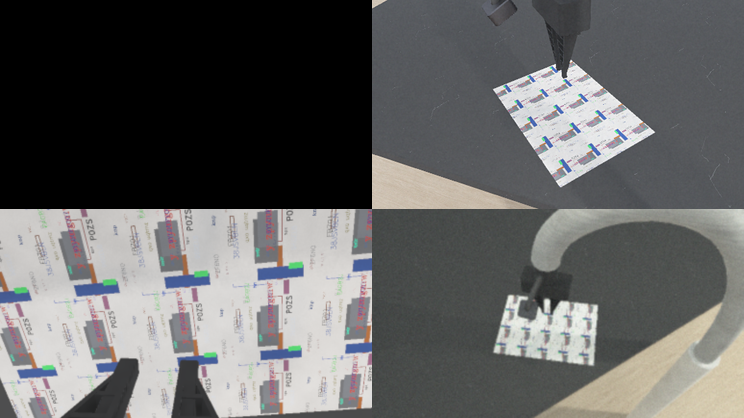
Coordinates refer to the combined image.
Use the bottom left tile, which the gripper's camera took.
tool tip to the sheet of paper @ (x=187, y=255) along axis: 0.09 m
